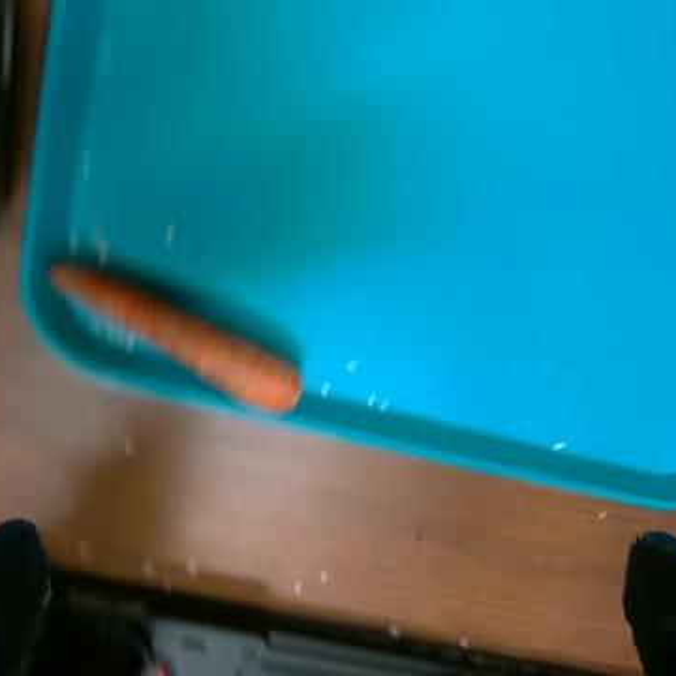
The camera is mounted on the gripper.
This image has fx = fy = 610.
Prompt: Of two statements, 'the teal tray located at (558, 213) is left of the centre' and 'the teal tray located at (558, 213) is right of the centre', which is false, the first or the second? Return JSON.
Response: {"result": "the first"}

Prompt: Would the teal tray located at (558, 213) have to move rightward in the picture to reach its centre? Return JSON.
Response: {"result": "no"}

